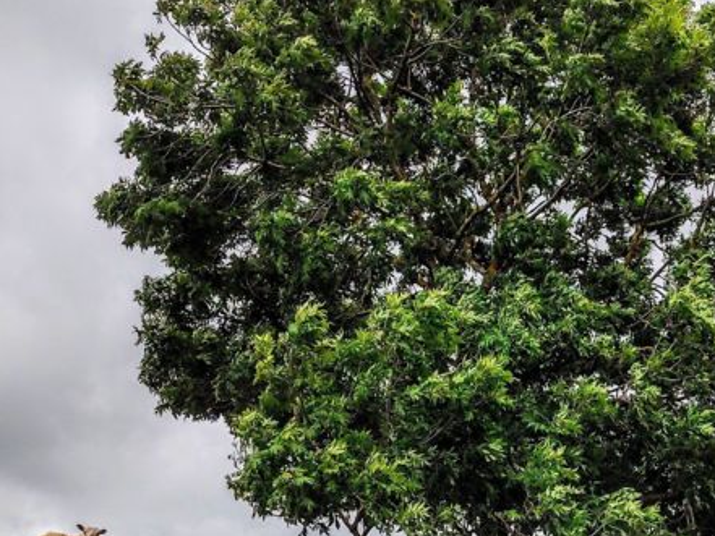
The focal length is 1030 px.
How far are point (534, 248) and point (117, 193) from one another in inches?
340

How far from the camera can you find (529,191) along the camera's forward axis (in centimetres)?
1830

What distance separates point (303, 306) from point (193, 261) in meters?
5.46

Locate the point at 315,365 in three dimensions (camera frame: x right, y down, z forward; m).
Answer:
(-0.60, 1.43, 15.35)

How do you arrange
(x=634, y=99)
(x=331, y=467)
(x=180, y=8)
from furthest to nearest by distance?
(x=180, y=8)
(x=634, y=99)
(x=331, y=467)

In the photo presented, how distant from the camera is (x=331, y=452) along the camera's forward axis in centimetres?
1419

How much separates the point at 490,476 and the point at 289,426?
10.1 feet

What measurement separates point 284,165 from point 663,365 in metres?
7.69

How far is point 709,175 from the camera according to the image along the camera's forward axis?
17799mm

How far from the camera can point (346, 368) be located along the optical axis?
50.1 ft

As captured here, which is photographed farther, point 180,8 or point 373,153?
point 180,8

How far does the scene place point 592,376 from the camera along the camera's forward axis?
15413 millimetres

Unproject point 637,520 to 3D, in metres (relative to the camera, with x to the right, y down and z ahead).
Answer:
(3.88, 3.52, 13.80)

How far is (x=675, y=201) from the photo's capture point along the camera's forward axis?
18.0 meters

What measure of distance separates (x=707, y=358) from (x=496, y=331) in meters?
3.44

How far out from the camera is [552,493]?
13.7 meters

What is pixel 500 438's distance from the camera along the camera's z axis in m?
14.5

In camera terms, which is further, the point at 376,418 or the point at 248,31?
the point at 248,31

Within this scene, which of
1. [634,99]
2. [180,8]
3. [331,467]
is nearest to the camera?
[331,467]

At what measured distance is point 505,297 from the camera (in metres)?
15.9

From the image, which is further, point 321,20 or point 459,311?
point 321,20

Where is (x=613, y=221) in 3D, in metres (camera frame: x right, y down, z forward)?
(4.77, -0.89, 18.79)

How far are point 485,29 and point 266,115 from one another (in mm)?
4183
